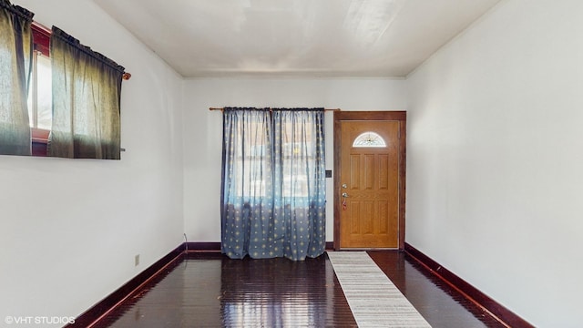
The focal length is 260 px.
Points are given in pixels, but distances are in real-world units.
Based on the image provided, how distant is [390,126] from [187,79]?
10.8 feet

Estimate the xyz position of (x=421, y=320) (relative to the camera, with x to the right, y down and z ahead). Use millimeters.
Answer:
(1149, 1383, 2301)

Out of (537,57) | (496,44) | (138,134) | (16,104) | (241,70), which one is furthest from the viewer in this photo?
(241,70)

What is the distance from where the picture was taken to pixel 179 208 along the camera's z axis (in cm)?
396

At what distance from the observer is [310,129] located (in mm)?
3988

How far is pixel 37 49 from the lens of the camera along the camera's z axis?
1747mm

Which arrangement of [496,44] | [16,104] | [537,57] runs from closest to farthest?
[16,104]
[537,57]
[496,44]

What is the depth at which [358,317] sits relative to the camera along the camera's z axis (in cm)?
234

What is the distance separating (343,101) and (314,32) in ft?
5.27

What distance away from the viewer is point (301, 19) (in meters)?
2.42

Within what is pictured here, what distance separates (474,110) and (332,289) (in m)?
2.37

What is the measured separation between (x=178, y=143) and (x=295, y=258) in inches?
96.2

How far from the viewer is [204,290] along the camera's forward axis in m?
2.87

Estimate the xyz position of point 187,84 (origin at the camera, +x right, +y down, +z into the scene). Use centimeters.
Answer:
(-164, -125, 408)

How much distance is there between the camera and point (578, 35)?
1.65m

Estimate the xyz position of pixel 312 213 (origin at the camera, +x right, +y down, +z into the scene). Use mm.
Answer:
(328, 761, 3980)

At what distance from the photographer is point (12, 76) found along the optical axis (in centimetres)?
149

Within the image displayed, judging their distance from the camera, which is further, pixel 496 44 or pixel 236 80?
pixel 236 80

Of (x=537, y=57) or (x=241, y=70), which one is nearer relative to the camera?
(x=537, y=57)

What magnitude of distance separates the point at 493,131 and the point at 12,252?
3.67 m

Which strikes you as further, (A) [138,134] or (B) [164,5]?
(A) [138,134]

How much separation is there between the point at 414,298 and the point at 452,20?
109 inches

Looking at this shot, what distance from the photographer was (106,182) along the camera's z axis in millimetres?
2363
